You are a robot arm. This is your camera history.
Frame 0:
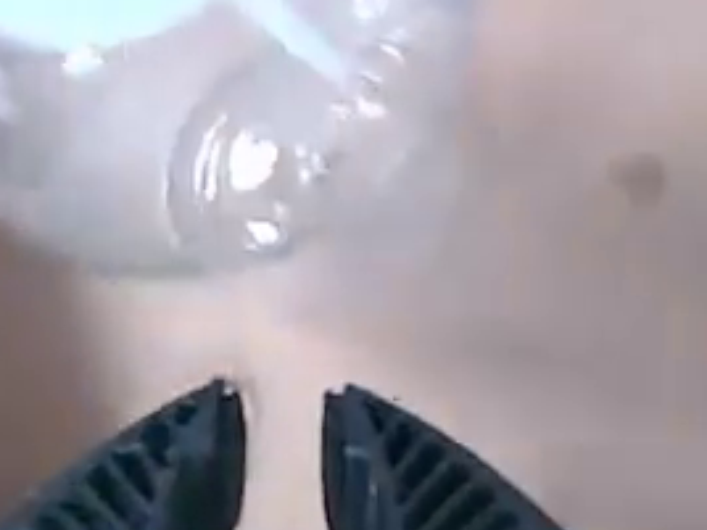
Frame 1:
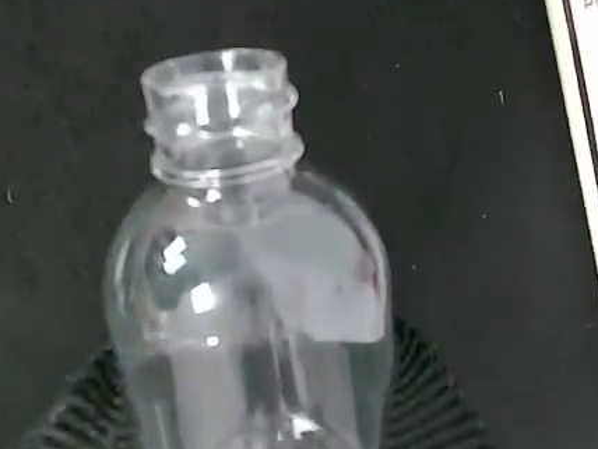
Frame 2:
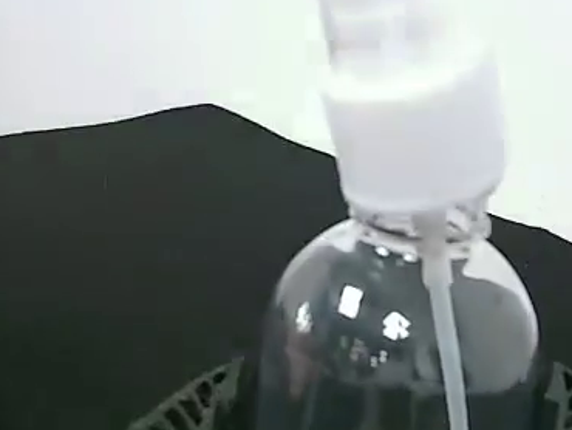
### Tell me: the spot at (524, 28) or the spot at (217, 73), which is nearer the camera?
The spot at (524, 28)

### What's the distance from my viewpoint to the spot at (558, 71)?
Approximately 0.38m

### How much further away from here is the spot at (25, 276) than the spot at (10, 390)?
Approximately 0.06m

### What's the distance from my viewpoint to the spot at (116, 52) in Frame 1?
Approximately 0.16m

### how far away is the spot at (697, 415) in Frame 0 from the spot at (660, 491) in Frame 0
Approximately 0.01m

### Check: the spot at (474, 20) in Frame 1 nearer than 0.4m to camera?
Yes

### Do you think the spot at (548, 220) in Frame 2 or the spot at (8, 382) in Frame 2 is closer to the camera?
The spot at (8, 382) in Frame 2

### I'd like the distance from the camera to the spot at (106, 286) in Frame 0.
Approximately 0.17m

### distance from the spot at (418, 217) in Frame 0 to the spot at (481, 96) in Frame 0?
Approximately 0.02m

